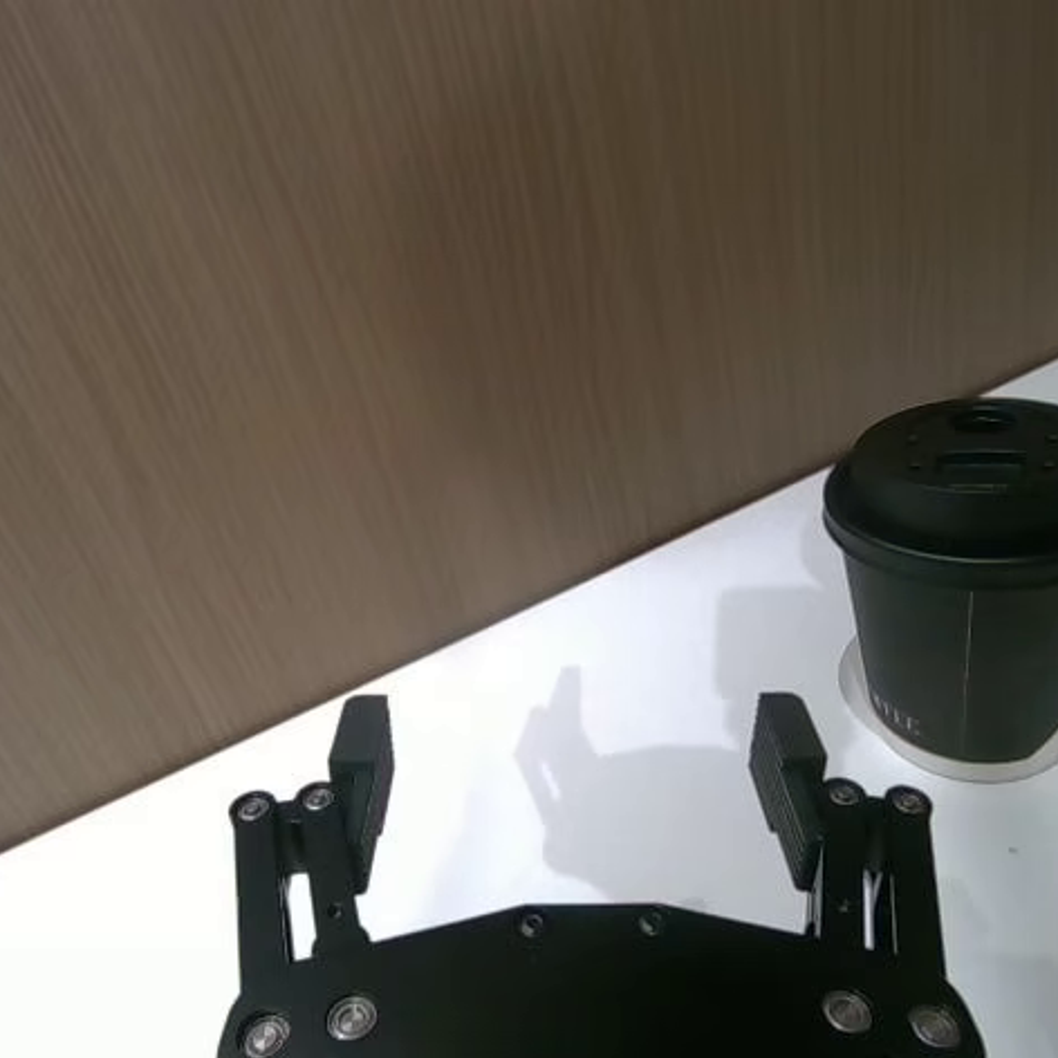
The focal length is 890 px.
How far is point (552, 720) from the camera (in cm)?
34.9
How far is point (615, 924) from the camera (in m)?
0.121
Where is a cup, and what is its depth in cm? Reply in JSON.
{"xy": [987, 521], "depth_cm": 22.7}
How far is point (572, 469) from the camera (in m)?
0.412
